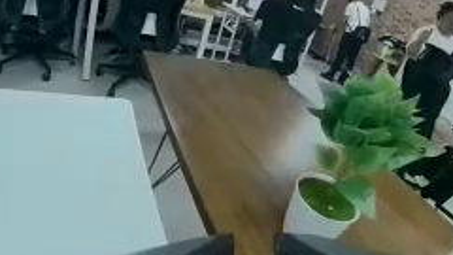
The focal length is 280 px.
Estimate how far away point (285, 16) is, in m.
2.357
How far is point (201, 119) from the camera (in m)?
0.686
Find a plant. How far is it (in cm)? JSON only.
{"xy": [365, 116], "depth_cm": 36.1}
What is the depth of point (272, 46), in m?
2.475
